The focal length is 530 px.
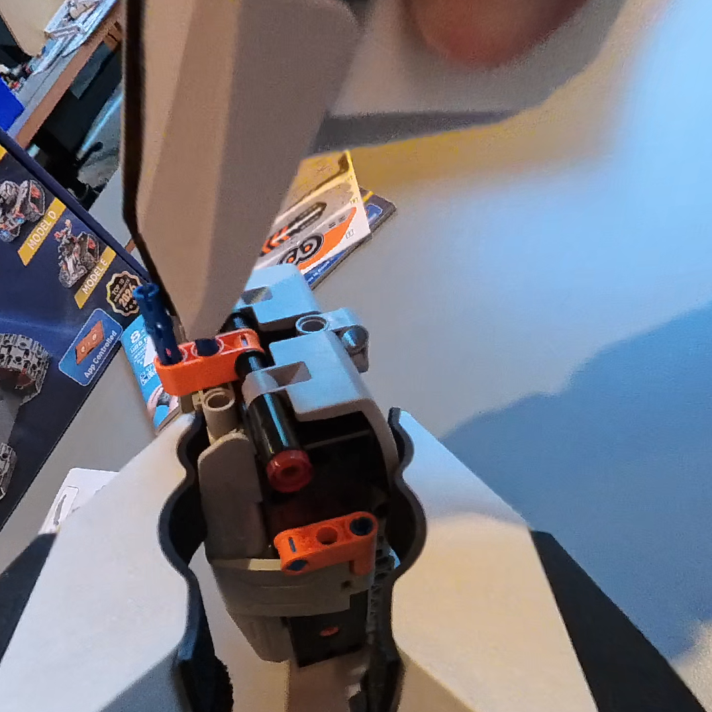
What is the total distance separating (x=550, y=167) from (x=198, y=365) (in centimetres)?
21.6

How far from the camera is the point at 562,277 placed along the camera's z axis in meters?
0.231

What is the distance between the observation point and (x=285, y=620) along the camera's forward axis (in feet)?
0.448

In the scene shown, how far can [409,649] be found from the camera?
6.6cm

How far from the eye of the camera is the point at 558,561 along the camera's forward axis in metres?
0.085

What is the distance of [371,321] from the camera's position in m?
0.271

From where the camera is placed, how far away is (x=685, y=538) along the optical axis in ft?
0.497

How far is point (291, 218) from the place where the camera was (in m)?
0.364

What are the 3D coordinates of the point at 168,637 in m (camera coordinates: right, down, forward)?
(-0.026, 0.039, 0.065)

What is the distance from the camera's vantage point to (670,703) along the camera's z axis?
62 mm

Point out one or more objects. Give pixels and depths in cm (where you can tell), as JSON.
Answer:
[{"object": "orange beam", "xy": [208, 362], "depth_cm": 11.2}, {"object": "grey brick assembly", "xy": [304, 448]}, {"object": "blue pin", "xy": [158, 324], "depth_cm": 10.7}]

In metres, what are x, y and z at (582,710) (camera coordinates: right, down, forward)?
(0.027, 0.043, 0.060)
